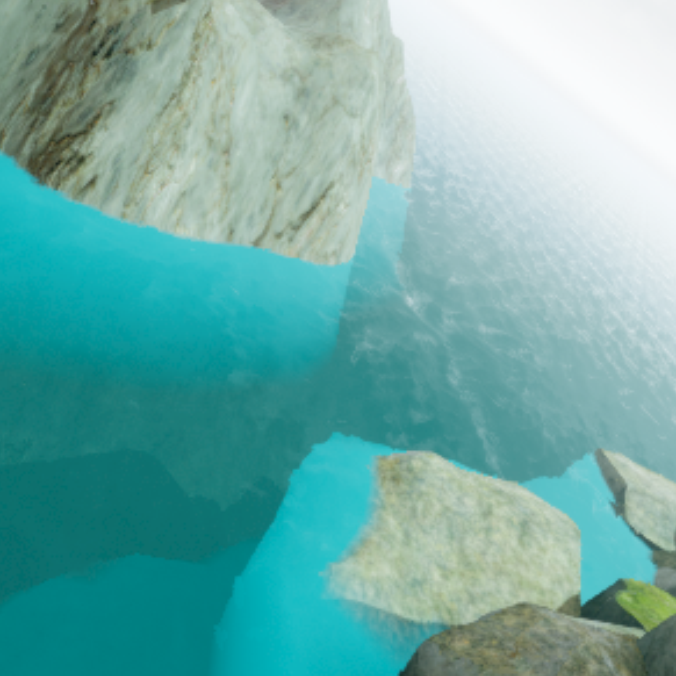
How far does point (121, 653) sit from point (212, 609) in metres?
2.57

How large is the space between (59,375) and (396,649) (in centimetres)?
1181

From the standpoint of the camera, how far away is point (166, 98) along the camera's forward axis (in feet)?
62.7

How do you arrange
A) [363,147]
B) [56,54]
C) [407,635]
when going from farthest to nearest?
[363,147], [56,54], [407,635]

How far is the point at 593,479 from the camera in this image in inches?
1080

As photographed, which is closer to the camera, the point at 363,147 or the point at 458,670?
the point at 458,670

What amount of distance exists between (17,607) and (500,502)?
37.4 feet

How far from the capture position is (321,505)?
17.6 meters

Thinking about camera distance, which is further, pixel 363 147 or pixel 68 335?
pixel 363 147

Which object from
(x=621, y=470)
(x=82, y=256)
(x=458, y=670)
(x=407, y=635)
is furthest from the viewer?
(x=621, y=470)

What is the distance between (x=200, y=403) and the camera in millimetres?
24526

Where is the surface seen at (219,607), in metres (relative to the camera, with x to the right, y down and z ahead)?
(-2.75, 6.08, 18.14)

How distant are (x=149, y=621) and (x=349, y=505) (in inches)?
193

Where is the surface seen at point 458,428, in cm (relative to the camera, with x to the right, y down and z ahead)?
(853, 602, 5383)

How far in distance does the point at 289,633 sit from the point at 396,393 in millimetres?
27331

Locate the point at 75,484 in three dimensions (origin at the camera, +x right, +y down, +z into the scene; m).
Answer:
(-7.51, 4.02, 21.93)

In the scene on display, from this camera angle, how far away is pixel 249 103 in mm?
21397

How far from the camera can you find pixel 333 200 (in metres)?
25.1

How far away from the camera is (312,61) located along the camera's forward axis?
2306cm

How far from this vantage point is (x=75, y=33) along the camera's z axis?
1820cm

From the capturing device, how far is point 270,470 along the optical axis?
29.1 m

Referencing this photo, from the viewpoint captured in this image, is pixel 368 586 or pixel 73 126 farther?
pixel 73 126

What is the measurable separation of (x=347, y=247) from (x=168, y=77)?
33.4 ft
